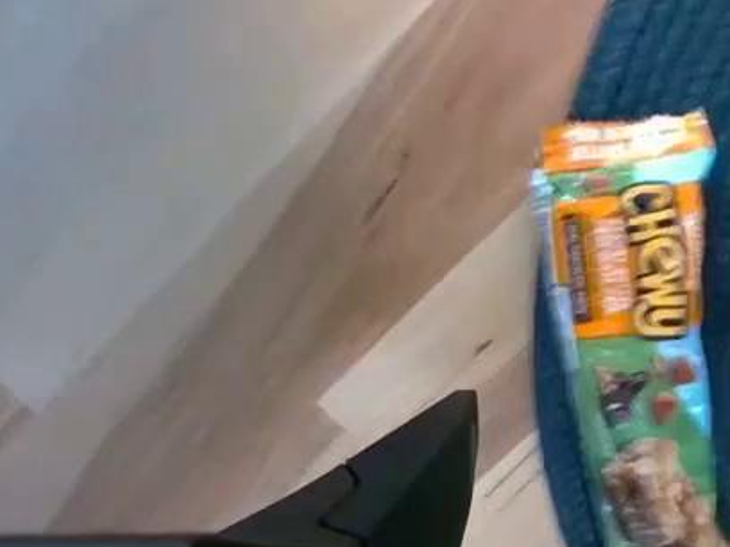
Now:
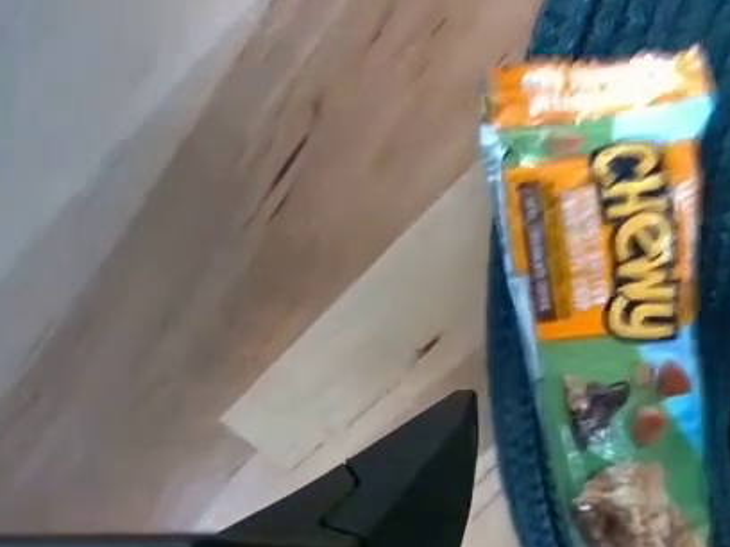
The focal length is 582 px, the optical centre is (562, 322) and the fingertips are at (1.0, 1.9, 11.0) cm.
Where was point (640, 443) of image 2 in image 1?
[657, 422]
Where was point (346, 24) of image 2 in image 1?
[429, 94]
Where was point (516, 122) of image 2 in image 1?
[560, 167]
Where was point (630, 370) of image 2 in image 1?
[649, 362]
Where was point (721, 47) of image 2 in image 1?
[720, 107]
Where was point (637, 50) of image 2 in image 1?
[654, 112]
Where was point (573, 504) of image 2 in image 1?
[602, 474]
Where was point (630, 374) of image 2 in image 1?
[649, 365]
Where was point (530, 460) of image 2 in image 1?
[566, 440]
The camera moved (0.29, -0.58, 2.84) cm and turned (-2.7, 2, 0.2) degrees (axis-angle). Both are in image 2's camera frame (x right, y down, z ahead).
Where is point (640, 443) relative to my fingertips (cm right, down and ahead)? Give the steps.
Same point in image 1: (657, 422)
Lens distortion: small
Corrected for the turn = (657, 422) rotated by (2.7, -2, -0.2) degrees = (636, 393)
Parallax in y = 393 - 443 = -50 px
Pixels from centre = 393 - 322 = 71 px
Depth = (focal length × move down - pixels from centre × move ahead) / parallax = (582 × (-0.58) - 71 × 2.84) / (-50) = (-337.56 - 201.64) / (-50) = -539.2 / (-50) = 10.8 cm
Right of the camera = (x - centre x) × depth / focal length = (640 - 562) × 10.8 / 582 = 1.4 cm
Down from the camera = (y - centre y) × depth / focal length = (443 - 322) × 10.8 / 582 = 2.2 cm
From the fingertips = (right, down, depth) - fingertips = (1.4, 2.2, 10.8) - (1.0, 1.9, 11.0) = (0.4, 0.3, -0.2) cm
Between the fingers? yes
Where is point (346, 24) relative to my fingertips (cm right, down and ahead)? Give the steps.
Same point in image 1: (429, 94)
Lens distortion: small
Corrected for the turn = (429, 94) rotated by (2.7, -2, -0.2) degrees = (404, 60)
Parallax in x = 404 - 346 = 58 px
Pixels from centre = 404 - 562 = -158 px
Depth = (focal length × move right - pixels from centre × move ahead) / parallax = (582 × 0.29 - (-158) × 2.84) / 58 = (168.78 - (-448.72)) / 58 = 617.5 / 58 = 10.6 cm
Right of the camera = (x - centre x) × depth / focal length = (346 - 562) × 10.6 / 582 = -3.9 cm
Down from the camera = (y - centre y) × depth / focal length = (24 - 322) × 10.6 / 582 = -5.4 cm
From the fingertips = (right, down, depth) - fingertips = (-3.9, -5.4, 10.6) - (1.0, 1.9, 11.0) = (-4.9, -7.3, -0.4) cm
Between the fingers? no
